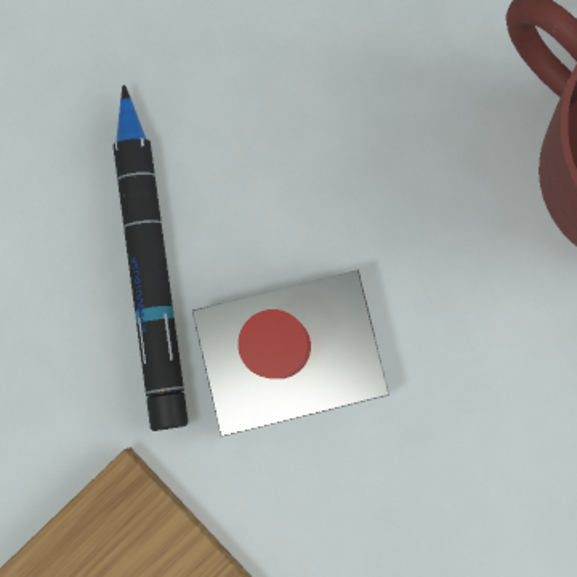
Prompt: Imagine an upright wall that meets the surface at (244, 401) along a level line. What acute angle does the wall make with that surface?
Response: 90 degrees

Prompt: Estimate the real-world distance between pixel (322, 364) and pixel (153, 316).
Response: 6.6 cm

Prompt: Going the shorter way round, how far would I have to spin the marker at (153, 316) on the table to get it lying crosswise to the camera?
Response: 82 degrees

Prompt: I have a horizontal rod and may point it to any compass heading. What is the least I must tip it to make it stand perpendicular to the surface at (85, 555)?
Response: 90 degrees

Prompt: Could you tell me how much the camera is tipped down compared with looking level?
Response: 83 degrees

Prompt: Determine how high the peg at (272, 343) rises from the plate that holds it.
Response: 2.5 cm

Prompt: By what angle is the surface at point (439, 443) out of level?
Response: 0 degrees

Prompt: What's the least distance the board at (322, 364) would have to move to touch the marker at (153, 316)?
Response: 0.8 cm

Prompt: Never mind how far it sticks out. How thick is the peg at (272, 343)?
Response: 2.4 cm

